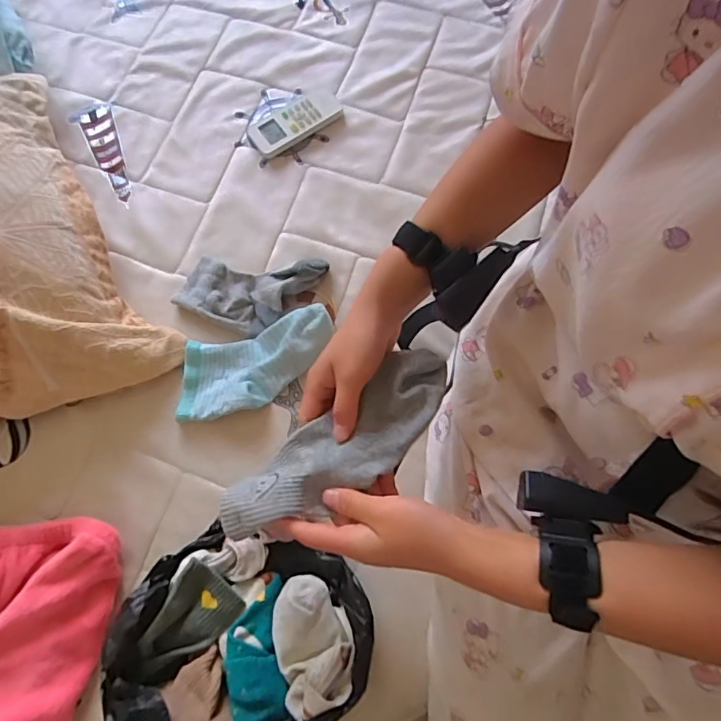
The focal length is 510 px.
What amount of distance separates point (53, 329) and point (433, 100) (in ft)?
1.83

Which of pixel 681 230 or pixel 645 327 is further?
pixel 645 327

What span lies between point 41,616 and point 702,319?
583 mm

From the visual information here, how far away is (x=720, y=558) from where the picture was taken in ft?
1.07

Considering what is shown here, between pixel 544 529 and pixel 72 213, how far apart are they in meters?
0.59

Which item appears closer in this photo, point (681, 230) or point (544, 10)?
point (681, 230)

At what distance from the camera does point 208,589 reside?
48.3 cm

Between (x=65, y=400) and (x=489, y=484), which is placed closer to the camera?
(x=489, y=484)

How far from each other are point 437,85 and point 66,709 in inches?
32.78

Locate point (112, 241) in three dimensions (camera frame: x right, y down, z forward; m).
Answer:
(-0.318, -0.153, 0.627)

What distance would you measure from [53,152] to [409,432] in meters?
0.57

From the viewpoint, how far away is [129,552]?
53.5 centimetres

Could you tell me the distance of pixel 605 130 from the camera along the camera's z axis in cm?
27.2

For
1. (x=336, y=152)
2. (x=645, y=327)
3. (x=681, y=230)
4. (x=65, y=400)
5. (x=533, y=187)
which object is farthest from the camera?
(x=336, y=152)

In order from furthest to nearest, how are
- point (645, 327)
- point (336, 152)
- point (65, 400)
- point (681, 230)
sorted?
1. point (336, 152)
2. point (65, 400)
3. point (645, 327)
4. point (681, 230)

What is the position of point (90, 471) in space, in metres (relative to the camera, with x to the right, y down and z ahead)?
(-0.301, 0.122, 0.558)

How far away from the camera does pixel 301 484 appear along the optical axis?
0.39 meters

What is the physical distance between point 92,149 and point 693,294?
73.5 cm

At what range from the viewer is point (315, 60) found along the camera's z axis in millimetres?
713

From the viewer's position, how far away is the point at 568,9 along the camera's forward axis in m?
0.24

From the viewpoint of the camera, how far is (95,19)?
73.8 cm

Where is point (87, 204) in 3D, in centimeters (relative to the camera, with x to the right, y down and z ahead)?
(-33.2, -18.9, 59.3)

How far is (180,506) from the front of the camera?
0.55 metres
